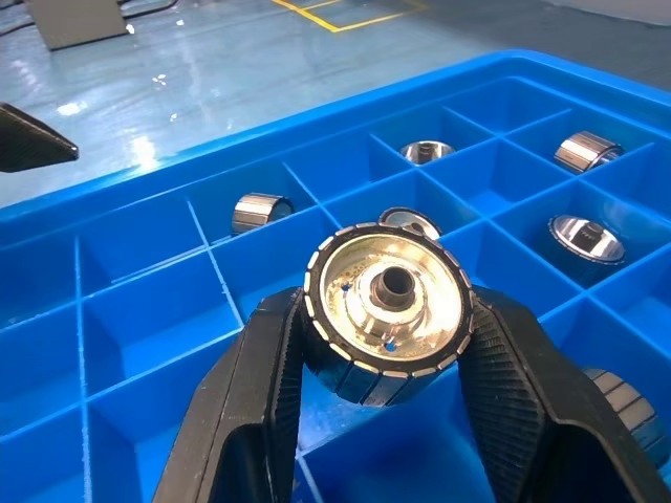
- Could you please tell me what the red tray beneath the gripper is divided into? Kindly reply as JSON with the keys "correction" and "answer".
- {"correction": "The tray is blue, not red.", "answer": "It is divided into box-like compartments."}
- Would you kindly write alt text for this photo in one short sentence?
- A black gripper holds a round metal part above a blue compartment tray containing similar parts.
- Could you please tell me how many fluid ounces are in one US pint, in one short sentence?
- One US pint contains 16 US fluid ounces.
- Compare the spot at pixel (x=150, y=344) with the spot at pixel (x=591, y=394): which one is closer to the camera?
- The spot at pixel (x=591, y=394)
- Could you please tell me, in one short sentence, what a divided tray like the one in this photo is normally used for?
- It is normally used for keeping small parts sorted and separated.
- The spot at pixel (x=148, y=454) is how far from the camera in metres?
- 0.150 meters
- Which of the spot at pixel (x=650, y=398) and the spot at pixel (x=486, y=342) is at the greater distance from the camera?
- The spot at pixel (x=650, y=398)
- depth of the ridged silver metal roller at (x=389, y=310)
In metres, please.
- 0.079 meters
